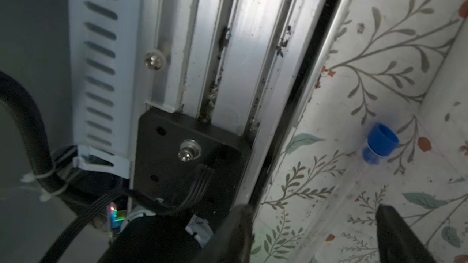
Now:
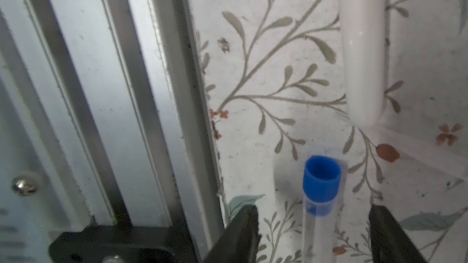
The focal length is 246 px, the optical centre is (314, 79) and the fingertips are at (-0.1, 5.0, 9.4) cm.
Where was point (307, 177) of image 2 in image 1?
[376, 135]
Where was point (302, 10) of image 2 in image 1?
[424, 30]
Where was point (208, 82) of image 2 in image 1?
[334, 47]
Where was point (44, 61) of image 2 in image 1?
out of view
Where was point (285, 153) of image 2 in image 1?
[357, 117]
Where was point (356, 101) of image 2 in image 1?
[433, 103]
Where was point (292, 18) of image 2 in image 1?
[415, 32]
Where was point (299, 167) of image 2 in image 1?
[362, 130]
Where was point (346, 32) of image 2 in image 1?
[453, 59]
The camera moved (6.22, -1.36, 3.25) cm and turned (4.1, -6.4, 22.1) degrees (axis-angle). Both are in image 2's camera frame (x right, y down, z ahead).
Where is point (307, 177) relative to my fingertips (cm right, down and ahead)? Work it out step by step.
Match in image 1: (376, 135)
Lens distortion: small
Corrected for the turn = (376, 135) rotated by (-4.1, 6.4, -22.1) degrees = (428, 121)
Shift in x = 428 - 307 = 121 px
Pixels from centre = 428 - 314 = 114 px
Depth = (focal length · move right - pixels from centre · move ahead) / shift = (246 · 6.22 - 114 · 3.25) / 121 = (1530.12 - 370.5) / 121 = 1159.62 / 121 = 9.6 cm
Right of the camera ≈ -0.3 cm
Down from the camera ≈ 3.6 cm
From the fingertips = (right, down, depth) - fingertips = (-0.3, 3.6, 9.6) - (-0.1, 5.0, 9.4) = (-0.2, -1.4, 0.2) cm
Is that point where the fingertips would close? maybe
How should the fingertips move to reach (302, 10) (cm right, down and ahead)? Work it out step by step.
Match in image 1: (424, 30)
Lens distortion: small
Corrected for the turn = (424, 30) rotated by (-4.1, 6.4, -22.1) degrees = (431, 1)
Shift in x = 431 - 302 = 129 px
Pixels from centre = 431 - 314 = 117 px
Depth = (focal length · move right - pixels from centre · move ahead) / shift = (246 · 6.22 - 117 · 3.25) / 129 = (1530.12 - 380.25) / 129 = 1149.87 / 129 = 8.9 cm
Right of the camera = (x - centre x) · depth / focal length = (302 - 314) · 8.9 / 246 = -0.4 cm
Down from the camera = (y - centre y) · depth / focal length = (10 - 79) · 8.9 / 246 = -2.5 cm
From the fingertips = (right, down, depth) - fingertips = (-0.4, -2.5, 8.9) - (-0.1, 5.0, 9.4) = (-0.3, -7.5, -0.5) cm
Is that point where the fingertips would close? no
